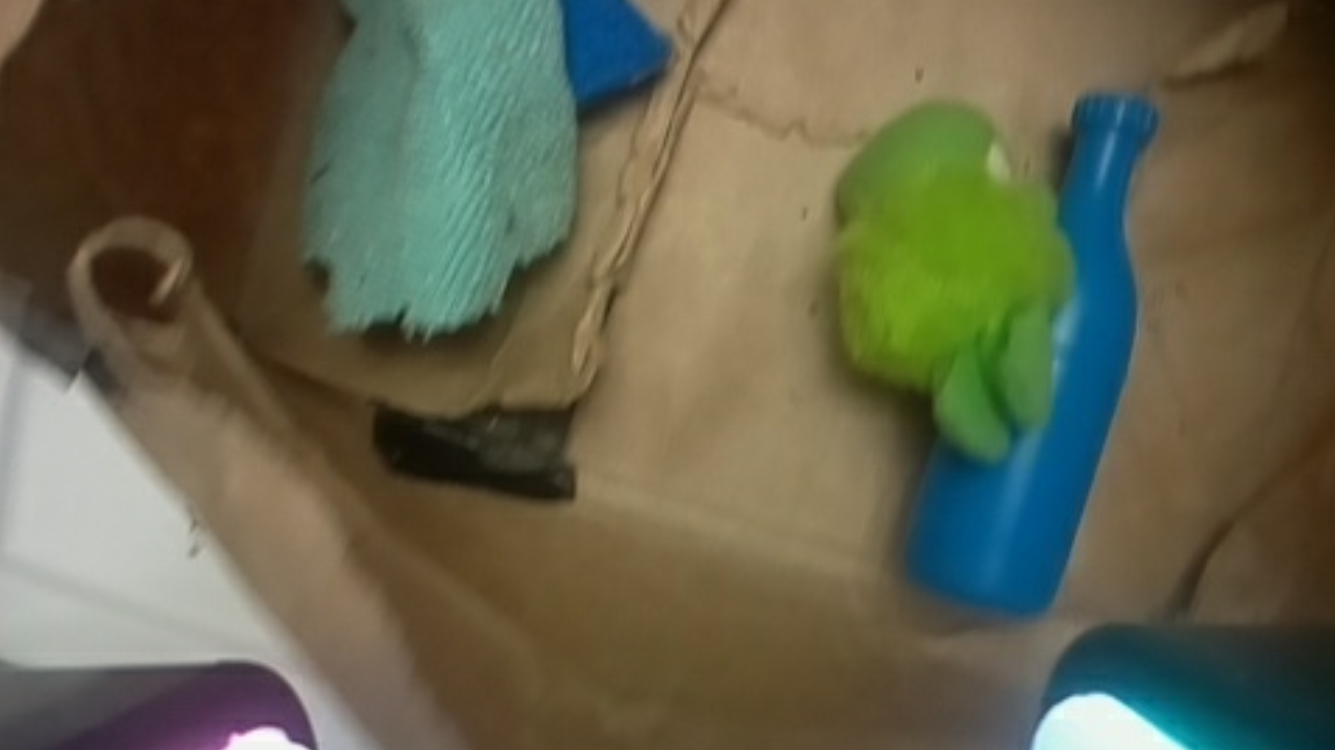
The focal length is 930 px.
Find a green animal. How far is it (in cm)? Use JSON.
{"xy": [952, 250], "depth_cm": 17.2}
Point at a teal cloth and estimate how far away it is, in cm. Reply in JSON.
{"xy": [443, 160], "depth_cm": 17.0}
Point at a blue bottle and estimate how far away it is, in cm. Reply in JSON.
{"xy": [992, 538], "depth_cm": 18.3}
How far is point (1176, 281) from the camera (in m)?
0.21
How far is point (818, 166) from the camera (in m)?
0.21
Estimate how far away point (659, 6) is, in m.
0.21
